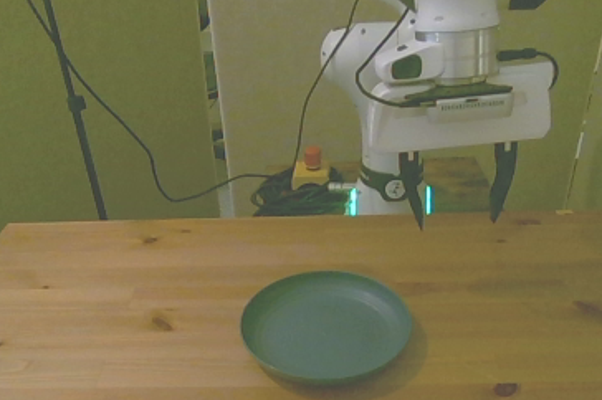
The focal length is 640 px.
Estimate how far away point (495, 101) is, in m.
0.686
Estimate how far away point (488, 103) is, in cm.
68.7
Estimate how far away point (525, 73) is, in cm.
67.1
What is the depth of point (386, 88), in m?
0.675
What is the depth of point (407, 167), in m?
0.725
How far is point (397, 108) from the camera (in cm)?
69.1
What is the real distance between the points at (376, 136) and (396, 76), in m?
0.068
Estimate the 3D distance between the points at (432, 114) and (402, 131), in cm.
3.6
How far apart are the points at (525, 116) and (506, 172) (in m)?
0.066
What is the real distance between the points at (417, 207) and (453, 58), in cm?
17.5
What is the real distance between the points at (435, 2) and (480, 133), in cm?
14.8
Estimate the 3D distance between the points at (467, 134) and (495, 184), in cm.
7.2
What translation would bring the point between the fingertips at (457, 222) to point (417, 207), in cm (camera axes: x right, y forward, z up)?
-5.1, -1.9, 1.6
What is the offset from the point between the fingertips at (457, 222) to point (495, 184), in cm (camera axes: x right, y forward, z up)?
3.5, -3.3, 4.1
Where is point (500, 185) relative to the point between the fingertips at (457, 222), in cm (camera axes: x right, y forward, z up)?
4.1, -3.2, 3.9
